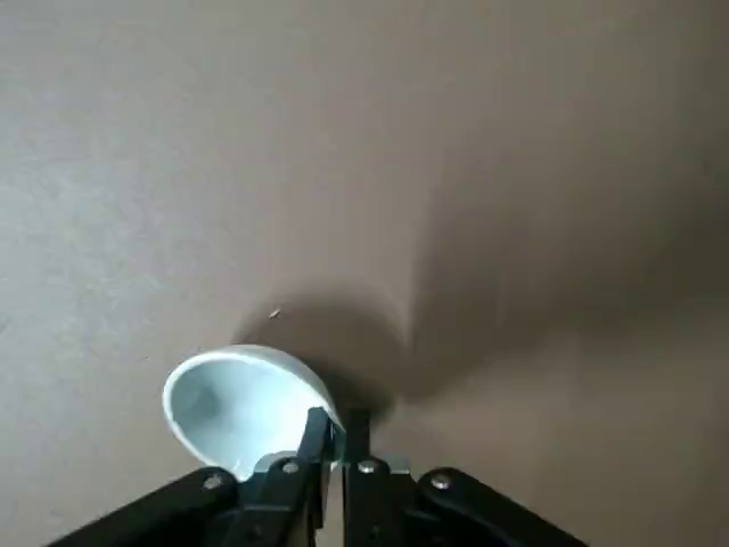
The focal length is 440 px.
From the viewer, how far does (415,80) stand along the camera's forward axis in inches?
5.16

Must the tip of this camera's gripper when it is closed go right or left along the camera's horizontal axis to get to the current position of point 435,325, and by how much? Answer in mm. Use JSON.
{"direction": "right", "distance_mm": 33}

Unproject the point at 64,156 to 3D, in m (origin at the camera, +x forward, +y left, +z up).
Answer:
(0.149, 0.103, 0.041)

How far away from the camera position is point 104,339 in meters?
0.17

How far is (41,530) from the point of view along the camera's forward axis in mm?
217

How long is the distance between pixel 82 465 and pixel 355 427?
14.8 cm

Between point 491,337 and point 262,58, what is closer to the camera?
point 262,58

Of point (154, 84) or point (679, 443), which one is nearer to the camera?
point (154, 84)

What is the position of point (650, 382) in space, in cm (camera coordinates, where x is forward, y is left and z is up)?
(15.8, -10.3, -3.9)

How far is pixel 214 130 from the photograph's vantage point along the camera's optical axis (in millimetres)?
142

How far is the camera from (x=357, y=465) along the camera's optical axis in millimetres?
109

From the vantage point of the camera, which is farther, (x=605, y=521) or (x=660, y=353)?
(x=605, y=521)

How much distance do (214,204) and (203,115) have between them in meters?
0.03

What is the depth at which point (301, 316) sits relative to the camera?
0.16m

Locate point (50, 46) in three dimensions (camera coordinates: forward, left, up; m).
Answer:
(0.137, 0.099, 0.072)

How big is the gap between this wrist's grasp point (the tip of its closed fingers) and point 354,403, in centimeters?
1.8

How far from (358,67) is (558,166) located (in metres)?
0.07

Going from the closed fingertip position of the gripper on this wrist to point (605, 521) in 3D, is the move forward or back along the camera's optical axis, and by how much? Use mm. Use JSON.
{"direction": "forward", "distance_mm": 27}

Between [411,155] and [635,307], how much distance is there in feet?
0.30

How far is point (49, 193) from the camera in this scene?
6.08 inches

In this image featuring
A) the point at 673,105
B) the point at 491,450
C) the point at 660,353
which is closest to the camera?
the point at 673,105

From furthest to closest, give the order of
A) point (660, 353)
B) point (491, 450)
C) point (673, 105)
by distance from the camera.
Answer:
point (491, 450)
point (660, 353)
point (673, 105)

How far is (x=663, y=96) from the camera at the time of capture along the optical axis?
126 mm

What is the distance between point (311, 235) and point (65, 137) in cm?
8.9

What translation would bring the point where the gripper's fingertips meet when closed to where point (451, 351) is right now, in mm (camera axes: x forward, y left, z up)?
(6, -40, 27)

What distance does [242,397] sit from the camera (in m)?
0.17
